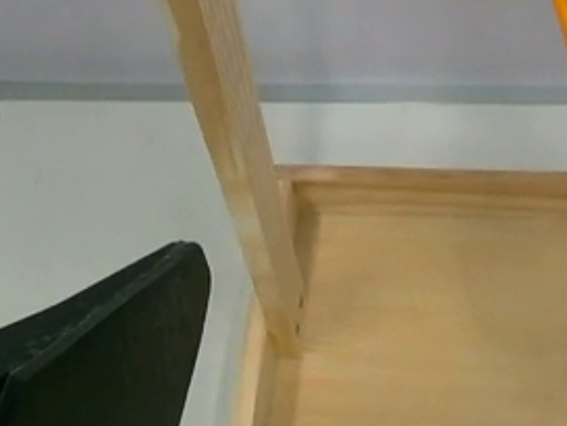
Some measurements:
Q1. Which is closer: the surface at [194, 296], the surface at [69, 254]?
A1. the surface at [194, 296]

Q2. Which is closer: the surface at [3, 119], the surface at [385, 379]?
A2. the surface at [385, 379]

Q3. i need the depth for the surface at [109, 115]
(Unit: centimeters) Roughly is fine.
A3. approx. 78 centimetres

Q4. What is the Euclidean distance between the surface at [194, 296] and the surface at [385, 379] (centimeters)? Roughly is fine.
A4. approx. 47 centimetres

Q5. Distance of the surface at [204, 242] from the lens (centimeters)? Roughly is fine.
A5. approx. 69 centimetres

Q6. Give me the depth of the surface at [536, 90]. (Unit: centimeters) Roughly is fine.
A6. approx. 73 centimetres

